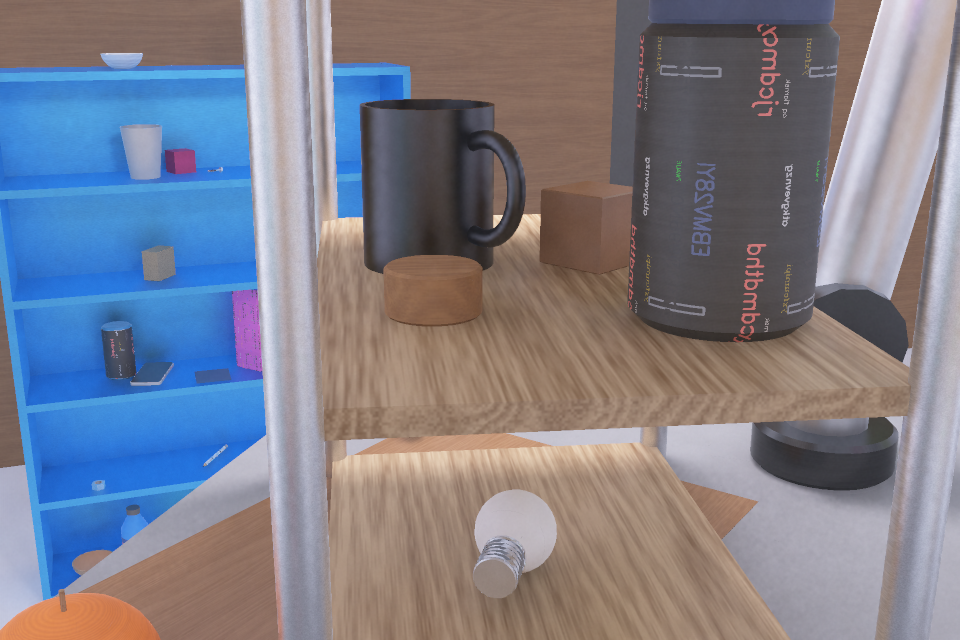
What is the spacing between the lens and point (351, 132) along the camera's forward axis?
8.075 feet

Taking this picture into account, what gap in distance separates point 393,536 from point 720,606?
208 millimetres

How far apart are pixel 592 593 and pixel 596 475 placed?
0.160 metres

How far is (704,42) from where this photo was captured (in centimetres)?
42.1

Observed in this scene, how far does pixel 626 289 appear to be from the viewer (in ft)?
1.784

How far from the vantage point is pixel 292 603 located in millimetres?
389

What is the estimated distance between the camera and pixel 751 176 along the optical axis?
0.430m

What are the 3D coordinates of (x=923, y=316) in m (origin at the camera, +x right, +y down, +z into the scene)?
(0.169, -0.001, 0.394)

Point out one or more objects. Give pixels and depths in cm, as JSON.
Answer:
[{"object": "mug", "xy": [435, 180], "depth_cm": 55.1}, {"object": "cube", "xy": [586, 226], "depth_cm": 57.2}]

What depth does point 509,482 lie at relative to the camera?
739mm

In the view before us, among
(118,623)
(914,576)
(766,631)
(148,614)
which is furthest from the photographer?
(148,614)

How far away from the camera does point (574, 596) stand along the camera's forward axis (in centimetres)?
59.5

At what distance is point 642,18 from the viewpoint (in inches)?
74.10

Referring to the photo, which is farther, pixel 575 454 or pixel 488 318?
pixel 575 454

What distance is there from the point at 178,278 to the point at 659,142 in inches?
78.79

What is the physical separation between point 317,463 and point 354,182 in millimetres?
2168

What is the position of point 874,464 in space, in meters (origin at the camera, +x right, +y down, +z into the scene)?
(0.287, 0.105, 0.752)

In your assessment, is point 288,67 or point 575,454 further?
point 575,454
